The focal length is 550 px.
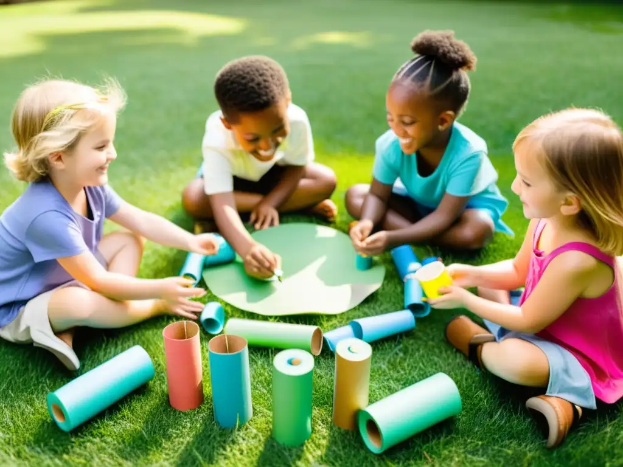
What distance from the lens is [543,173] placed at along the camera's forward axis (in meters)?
1.61

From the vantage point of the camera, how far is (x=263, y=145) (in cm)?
259

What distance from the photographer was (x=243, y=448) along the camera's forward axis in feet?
5.52

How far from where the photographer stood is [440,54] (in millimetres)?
2359

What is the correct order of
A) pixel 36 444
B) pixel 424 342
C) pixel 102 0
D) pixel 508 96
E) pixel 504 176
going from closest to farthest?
pixel 36 444 → pixel 424 342 → pixel 504 176 → pixel 508 96 → pixel 102 0

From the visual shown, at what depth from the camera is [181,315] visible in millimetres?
2295

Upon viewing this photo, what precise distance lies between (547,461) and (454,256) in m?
1.23

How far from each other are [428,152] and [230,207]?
100 cm

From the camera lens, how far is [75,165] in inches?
77.9

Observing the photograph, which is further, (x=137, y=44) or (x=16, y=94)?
(x=137, y=44)

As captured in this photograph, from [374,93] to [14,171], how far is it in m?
3.90

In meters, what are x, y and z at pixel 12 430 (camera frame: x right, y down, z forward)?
(-0.96, 0.63, 1.77)

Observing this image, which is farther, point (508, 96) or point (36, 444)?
point (508, 96)

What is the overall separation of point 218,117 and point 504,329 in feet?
5.61

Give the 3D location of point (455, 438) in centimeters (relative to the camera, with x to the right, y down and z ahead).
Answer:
(45, 64, 173)

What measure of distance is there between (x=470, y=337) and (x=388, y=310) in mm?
410

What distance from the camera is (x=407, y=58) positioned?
6918 mm

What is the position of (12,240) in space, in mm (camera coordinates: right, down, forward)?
(-1100, 26, 2033)

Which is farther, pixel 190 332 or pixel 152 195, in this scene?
pixel 152 195

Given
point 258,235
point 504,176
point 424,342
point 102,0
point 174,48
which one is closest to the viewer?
point 424,342

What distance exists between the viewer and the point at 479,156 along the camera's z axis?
257 centimetres

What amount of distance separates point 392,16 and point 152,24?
4.47 meters

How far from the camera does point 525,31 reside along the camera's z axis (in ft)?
28.2
